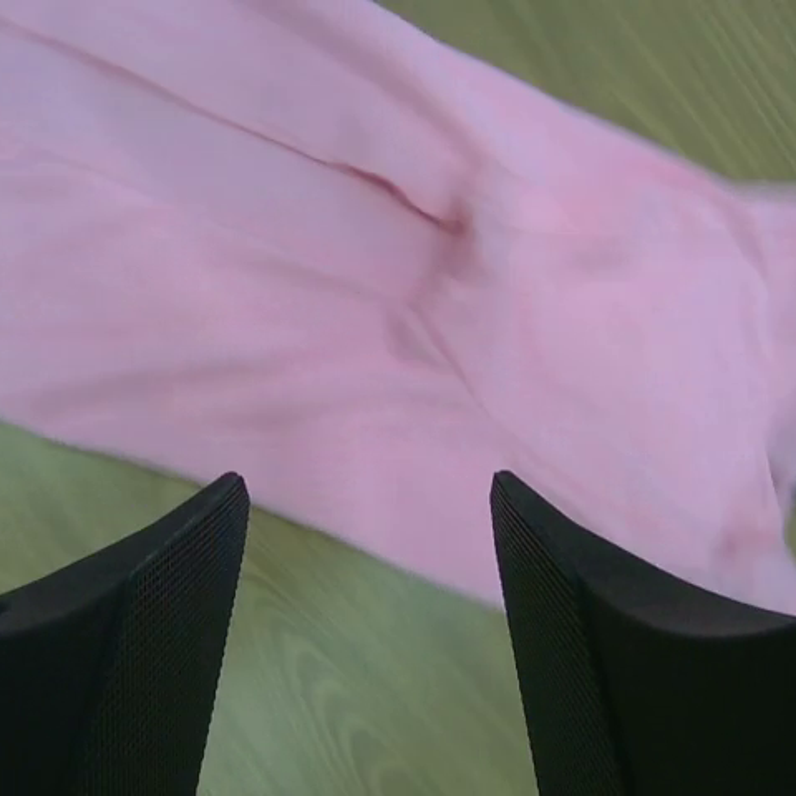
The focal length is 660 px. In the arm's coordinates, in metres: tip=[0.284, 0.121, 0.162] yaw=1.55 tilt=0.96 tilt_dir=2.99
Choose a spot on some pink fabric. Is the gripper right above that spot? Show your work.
Pink fabric: at (277, 241)
Where the gripper would land: (320, 470)
Error right in the image ≈ -0.019 m
Error up in the image ≈ 0.103 m
Image right, in the arm's axes = (cos(yaw), sin(yaw)) = (cos(1.55), sin(1.55)) = (0.021, 1.000)
Image up, in the arm's axes = (-sin(yaw), cos(yaw)) = (-1.000, 0.021)
Move = error right × image right + error up × image up = -0.019 × (0.021, 1.000) + 0.103 × (-1.000, 0.021) = (-0.103, -0.017) m
New position = tip + move = (0.284, 0.121) + (-0.103, -0.017) = (0.181, 0.104) m
Length of the move = √((-0.103)² + (-0.017)²) = 0.104 m
Lined up (within 0.02 m)? 0.104 ≥ 0.02, so no
